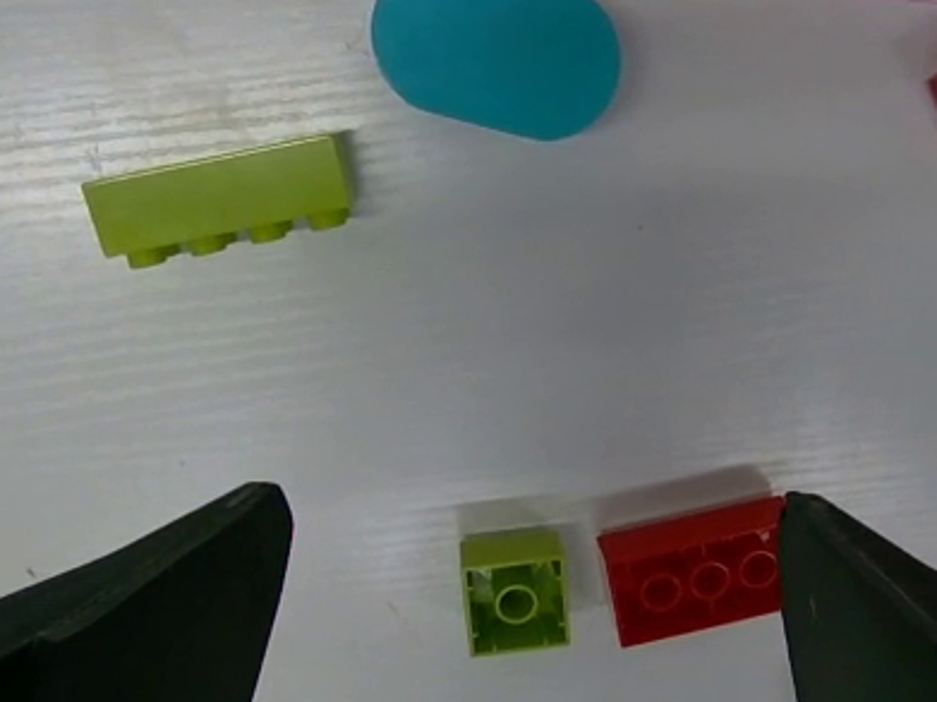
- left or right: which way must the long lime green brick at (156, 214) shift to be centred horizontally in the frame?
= right
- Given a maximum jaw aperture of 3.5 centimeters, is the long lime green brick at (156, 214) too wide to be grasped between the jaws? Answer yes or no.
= No
